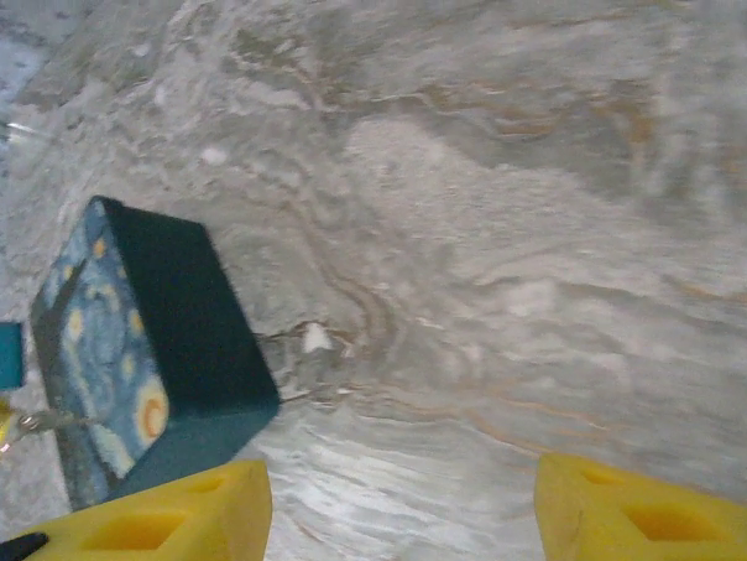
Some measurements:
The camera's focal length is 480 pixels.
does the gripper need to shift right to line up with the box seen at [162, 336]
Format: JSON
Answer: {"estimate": false}
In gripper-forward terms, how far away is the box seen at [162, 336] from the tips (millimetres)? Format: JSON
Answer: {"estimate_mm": 163}
